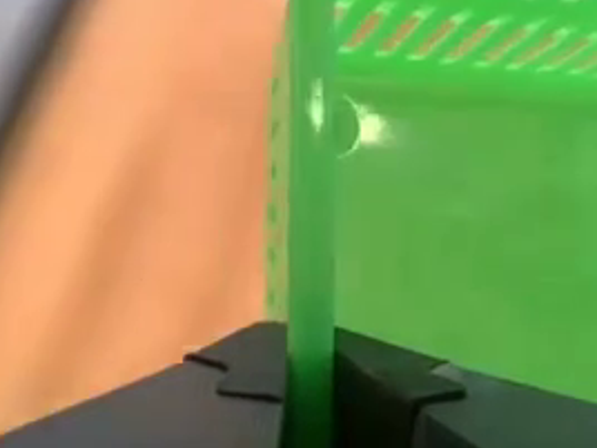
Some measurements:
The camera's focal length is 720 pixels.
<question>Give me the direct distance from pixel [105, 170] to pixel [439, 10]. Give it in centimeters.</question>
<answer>45.2 cm</answer>
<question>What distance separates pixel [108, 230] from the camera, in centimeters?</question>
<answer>54.8 cm</answer>
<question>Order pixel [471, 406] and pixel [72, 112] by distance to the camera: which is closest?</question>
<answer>pixel [471, 406]</answer>
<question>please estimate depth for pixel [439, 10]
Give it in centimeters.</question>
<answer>16.2 cm</answer>
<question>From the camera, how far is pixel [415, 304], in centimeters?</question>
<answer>18.0 cm</answer>
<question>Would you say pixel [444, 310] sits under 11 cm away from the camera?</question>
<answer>no</answer>
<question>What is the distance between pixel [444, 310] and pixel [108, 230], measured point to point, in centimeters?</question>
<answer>41.0 cm</answer>
